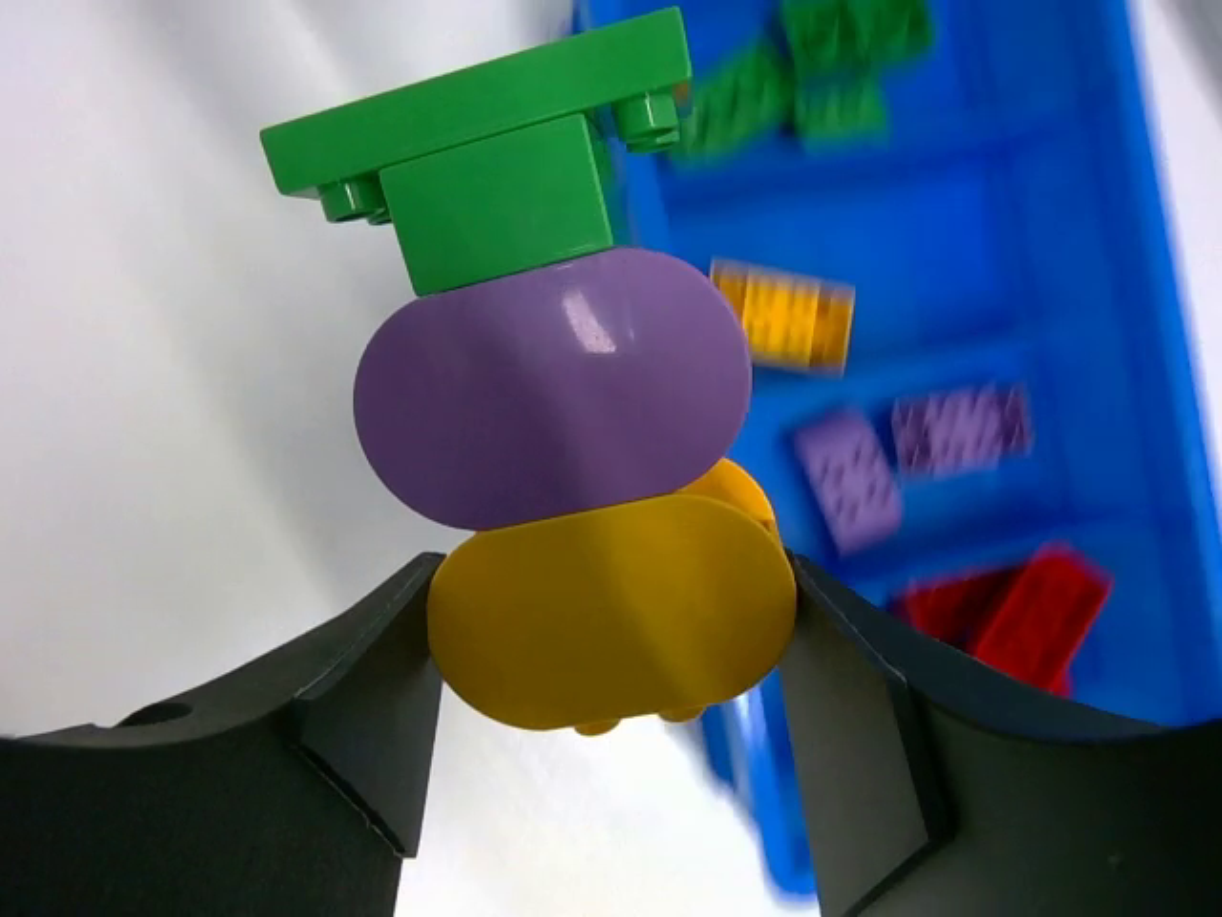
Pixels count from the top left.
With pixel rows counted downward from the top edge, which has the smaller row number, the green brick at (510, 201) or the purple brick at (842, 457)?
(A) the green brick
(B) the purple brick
A
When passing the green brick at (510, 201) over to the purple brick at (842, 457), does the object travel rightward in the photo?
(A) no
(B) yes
B
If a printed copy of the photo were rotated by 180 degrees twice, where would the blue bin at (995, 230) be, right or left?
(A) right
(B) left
A
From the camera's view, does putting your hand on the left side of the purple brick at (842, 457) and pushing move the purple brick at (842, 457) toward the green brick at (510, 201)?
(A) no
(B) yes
A
